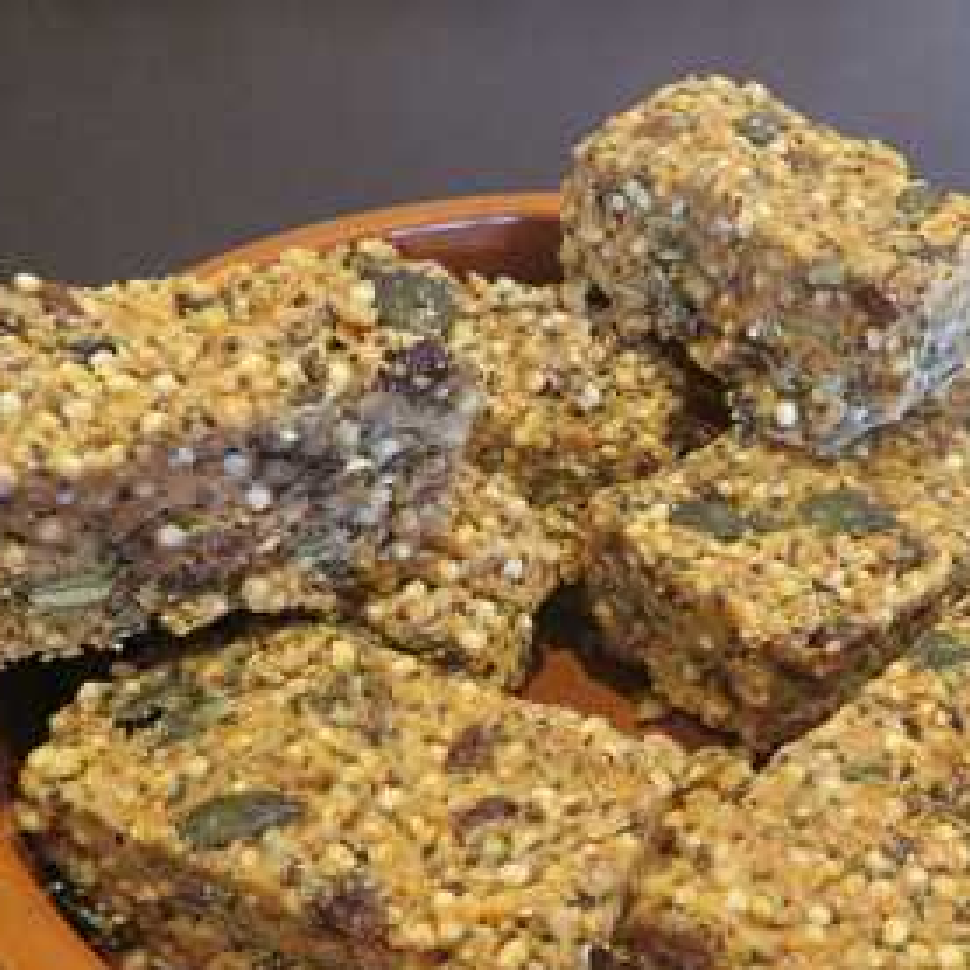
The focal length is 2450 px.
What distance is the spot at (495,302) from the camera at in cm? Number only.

29.3

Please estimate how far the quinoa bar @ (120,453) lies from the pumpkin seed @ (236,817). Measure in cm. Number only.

3.7

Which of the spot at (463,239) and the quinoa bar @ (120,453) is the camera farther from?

spot at (463,239)

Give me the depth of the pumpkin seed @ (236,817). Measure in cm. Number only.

23.2

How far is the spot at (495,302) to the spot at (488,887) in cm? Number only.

9.3

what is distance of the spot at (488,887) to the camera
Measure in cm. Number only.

22.6

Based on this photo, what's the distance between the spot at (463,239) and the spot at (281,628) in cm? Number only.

7.8

